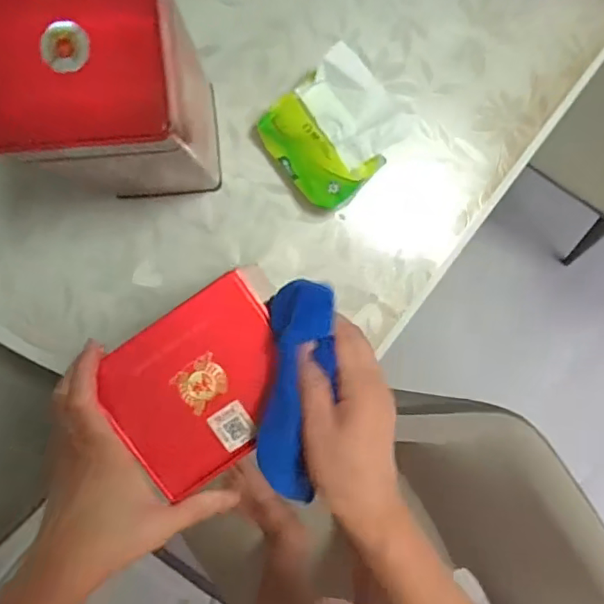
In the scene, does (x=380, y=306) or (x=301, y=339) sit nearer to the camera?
(x=301, y=339)

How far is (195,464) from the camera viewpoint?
1.185 feet

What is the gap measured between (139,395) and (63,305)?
323 mm

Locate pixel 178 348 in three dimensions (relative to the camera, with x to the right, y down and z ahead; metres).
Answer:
(-0.083, 0.031, 0.356)

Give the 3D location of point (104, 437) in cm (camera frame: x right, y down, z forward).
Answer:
(-12.5, 8.6, 33.9)

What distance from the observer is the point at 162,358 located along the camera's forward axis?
35.5 cm

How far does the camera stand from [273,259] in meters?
0.637

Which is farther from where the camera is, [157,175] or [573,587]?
[573,587]

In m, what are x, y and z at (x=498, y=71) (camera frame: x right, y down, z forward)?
(0.231, -0.271, 0.627)

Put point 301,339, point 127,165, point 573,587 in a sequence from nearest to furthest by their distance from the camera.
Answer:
1. point 301,339
2. point 127,165
3. point 573,587

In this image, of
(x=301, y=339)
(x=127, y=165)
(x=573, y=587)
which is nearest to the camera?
(x=301, y=339)

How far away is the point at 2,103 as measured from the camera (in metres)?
0.331

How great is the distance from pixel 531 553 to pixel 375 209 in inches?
19.70

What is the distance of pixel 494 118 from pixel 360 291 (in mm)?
258

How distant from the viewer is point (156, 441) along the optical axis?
0.357 meters

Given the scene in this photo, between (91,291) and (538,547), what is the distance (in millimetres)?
648

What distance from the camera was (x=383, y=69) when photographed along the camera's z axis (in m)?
0.618

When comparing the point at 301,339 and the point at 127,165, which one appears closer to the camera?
the point at 301,339

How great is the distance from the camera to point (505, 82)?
62.8cm

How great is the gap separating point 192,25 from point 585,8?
45.1 cm

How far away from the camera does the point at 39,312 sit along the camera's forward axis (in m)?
0.621

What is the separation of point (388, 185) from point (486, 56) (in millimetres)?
191

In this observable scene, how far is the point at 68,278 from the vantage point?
0.618 metres
